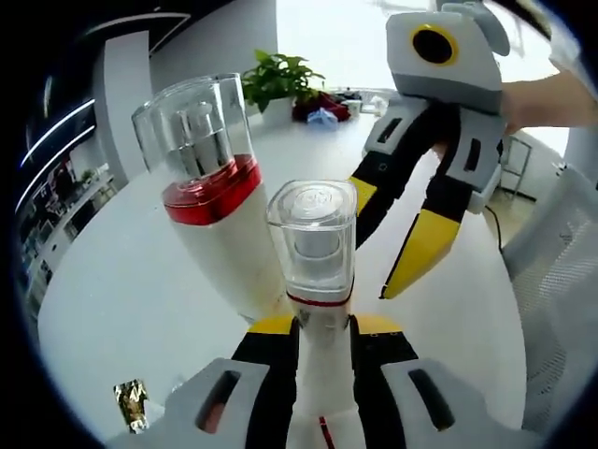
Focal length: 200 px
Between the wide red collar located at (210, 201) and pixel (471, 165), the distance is 0.121 metres.
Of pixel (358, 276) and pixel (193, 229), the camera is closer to pixel (193, 229).
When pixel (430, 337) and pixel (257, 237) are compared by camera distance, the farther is pixel (430, 337).
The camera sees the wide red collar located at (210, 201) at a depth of 0.060 metres.
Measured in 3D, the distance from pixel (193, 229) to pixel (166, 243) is 0.251 metres.
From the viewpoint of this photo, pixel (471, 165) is 0.077 metres away.
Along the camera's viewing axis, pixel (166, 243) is 0.234 metres out.
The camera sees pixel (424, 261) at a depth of 0.081 metres.
